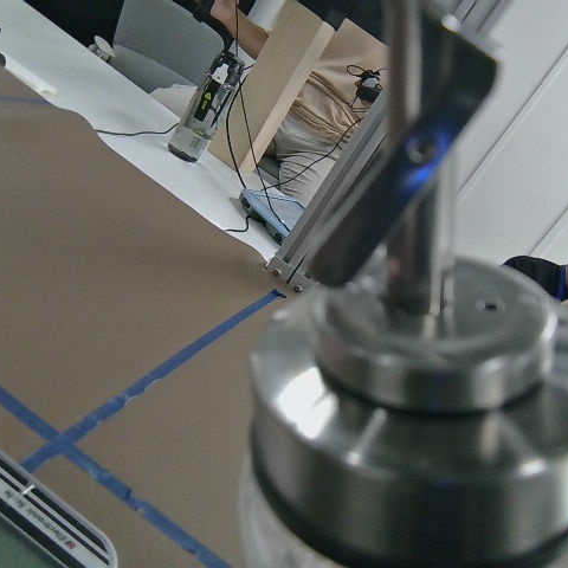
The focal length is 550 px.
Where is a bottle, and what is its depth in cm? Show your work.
Location: (195, 129)
Endpoints: (178, 157), (237, 58)
Size in the image = √((237 - 178)² + (157 - 58)²) = 115 px
Actual size ≈ 24.1 cm
Distance from the camera = focal length · actual size / size in the image = 550 · 24.1 / 115 = 115.3 cm
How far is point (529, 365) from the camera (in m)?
0.123
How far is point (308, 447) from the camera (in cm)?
11.5
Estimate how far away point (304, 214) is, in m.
0.640
